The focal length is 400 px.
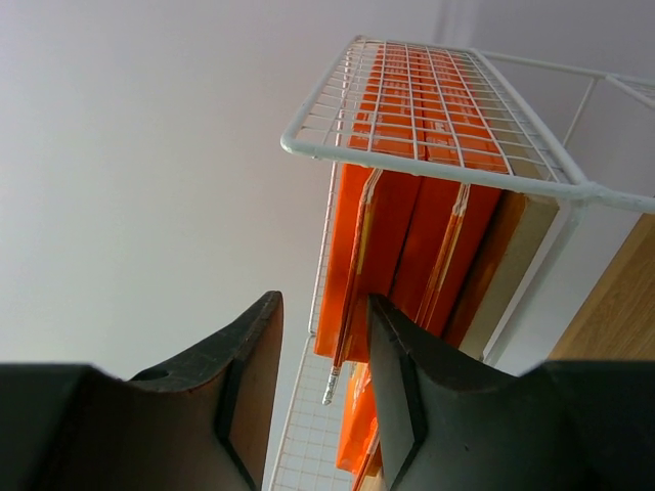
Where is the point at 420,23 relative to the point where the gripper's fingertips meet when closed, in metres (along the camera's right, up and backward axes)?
(0.068, 0.172, -0.127)

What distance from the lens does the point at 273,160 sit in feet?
1.13

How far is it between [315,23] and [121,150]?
0.667 feet

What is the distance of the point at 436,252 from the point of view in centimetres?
13.0

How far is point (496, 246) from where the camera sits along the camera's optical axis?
123 millimetres

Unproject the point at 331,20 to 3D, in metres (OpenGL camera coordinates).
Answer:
(0.004, 0.157, -0.281)

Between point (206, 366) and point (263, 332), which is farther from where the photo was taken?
point (263, 332)

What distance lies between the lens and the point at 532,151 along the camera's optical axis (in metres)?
0.12

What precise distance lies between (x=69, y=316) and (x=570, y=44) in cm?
57.1

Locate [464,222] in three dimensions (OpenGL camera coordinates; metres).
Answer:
(0.043, 0.007, -0.125)

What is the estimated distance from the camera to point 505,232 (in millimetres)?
118

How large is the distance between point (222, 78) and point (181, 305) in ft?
0.84

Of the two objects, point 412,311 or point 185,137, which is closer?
point 412,311

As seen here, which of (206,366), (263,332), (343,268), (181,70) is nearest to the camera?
(206,366)

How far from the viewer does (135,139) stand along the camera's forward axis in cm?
34.9

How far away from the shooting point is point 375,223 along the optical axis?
0.13 meters

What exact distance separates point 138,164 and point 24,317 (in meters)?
0.29

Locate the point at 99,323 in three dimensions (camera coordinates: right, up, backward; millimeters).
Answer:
(-275, -97, -488)

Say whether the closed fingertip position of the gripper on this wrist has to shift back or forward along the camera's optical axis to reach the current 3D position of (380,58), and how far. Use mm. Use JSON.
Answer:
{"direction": "forward", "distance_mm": 65}

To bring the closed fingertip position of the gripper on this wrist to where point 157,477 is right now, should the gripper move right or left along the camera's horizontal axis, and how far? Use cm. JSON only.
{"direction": "left", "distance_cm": 1.9}

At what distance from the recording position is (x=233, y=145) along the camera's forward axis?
341 mm

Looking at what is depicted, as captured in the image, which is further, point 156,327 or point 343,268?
point 156,327

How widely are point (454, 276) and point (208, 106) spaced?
26.3cm

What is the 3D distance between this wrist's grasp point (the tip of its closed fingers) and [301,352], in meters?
0.34

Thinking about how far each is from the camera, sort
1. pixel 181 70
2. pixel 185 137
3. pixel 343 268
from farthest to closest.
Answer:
pixel 185 137, pixel 181 70, pixel 343 268

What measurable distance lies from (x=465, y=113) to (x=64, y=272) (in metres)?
0.46

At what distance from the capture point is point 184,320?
1.532 ft
